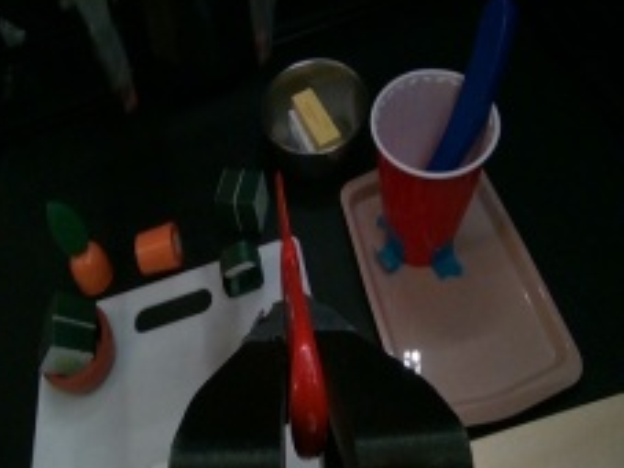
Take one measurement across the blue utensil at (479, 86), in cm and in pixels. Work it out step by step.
True size ≈ 2.6 cm
Endpoints: (463, 81), (494, 92)
Size in the image = sqrt((494 - 463)^2 + (92 - 81)^2) = 33 px
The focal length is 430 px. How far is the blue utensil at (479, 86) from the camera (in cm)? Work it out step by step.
Depth = focal length * true size / size in the image = 430 * 2.6 / 33 = 33.9 cm
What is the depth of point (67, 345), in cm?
38.9
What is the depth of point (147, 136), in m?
0.601
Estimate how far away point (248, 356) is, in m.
0.101
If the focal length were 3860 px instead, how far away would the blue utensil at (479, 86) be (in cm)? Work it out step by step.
Depth = focal length * true size / size in the image = 3860 * 2.6 / 33 = 304.1 cm
